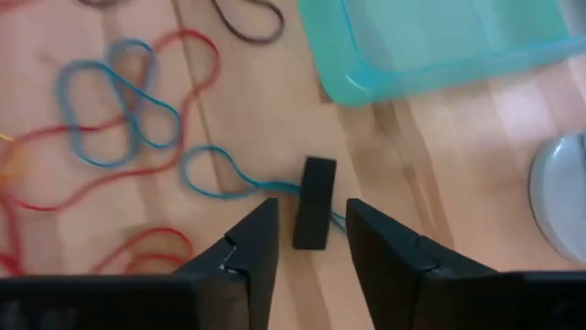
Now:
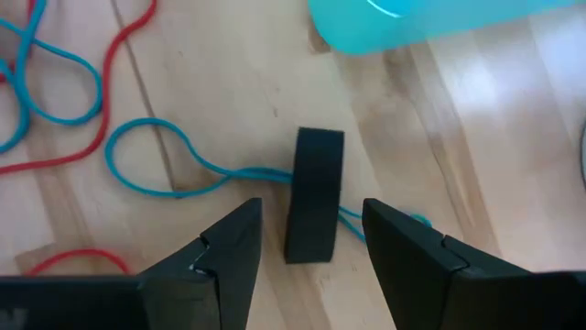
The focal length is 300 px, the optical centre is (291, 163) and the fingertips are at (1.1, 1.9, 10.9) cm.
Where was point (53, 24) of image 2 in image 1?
[154, 83]
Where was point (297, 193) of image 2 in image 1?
[303, 200]
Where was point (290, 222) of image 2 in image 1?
[298, 220]
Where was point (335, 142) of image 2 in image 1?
[330, 167]
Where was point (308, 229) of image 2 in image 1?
[309, 225]
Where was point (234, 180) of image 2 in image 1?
[261, 189]
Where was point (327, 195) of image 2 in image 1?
[323, 202]
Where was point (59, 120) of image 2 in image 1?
[154, 144]
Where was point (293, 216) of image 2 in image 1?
[299, 216]
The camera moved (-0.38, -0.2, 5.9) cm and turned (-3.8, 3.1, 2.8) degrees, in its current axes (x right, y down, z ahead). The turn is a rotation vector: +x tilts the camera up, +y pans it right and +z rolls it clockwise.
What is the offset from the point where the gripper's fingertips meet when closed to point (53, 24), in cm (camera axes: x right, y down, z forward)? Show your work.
In image 1: (154, 83)
Lens distortion: small
With the camera's turn undone = (154, 83) rotated by (3.8, -3.1, -2.8) degrees = (126, 66)
Shift in x = 126 - 53 = 73 px
Pixels from centre = 126 - 291 = -165 px
Depth = (focal length * move right - pixels from centre * move ahead) / shift = (300 * (-0.38) - (-165) * 5.9) / 73 = (-114 - (-973.5)) / 73 = 859.5 / 73 = 11.8 cm
Right of the camera ~ -9.5 cm
Down from the camera ~ -5.6 cm
From the fingertips = (right, down, depth) - fingertips = (-9.5, -5.6, 11.8) - (1.1, 1.9, 10.9) = (-10.6, -7.5, 0.9) cm
Between the fingers? no
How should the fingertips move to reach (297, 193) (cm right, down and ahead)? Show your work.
In image 1: (303, 200)
Lens distortion: small
With the camera's turn undone = (303, 200) rotated by (3.8, -3.1, -2.8) degrees = (288, 180)
Shift in y = 180 - 193 = -13 px
Pixels from centre = 180 - 163 = 17 px
Depth = (focal length * move down - pixels from centre * move ahead) / shift = (300 * (-0.2) - 17 * 5.9) / (-13) = (-60 - 100.3) / (-13) = -160.3 / (-13) = 12.3 cm
Right of the camera = (x - centre x) * depth / focal length = (297 - 291) * 12.3 / 300 = 0.2 cm
Down from the camera = (y - centre y) * depth / focal length = (193 - 163) * 12.3 / 300 = 1.2 cm
From the fingertips = (right, down, depth) - fingertips = (0.2, 1.2, 12.3) - (1.1, 1.9, 10.9) = (-0.9, -0.7, 1.4) cm
Between the fingers? no
